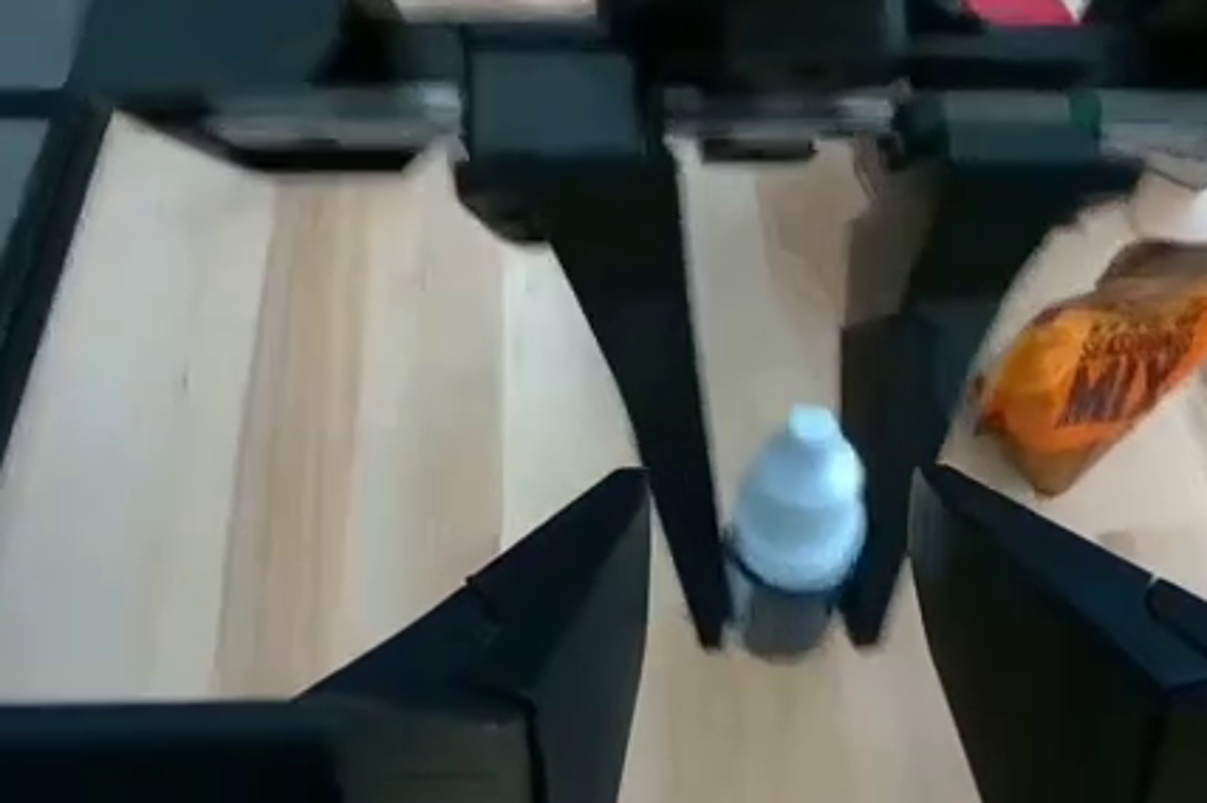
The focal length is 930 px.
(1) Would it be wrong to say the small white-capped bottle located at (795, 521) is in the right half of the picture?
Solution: No.
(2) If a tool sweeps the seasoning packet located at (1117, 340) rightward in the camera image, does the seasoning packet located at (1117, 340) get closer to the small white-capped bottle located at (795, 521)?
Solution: No.
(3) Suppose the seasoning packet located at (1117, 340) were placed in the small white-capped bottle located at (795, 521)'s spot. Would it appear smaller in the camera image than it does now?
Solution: No.
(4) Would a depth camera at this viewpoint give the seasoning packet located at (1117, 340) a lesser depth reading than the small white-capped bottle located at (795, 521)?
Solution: No.
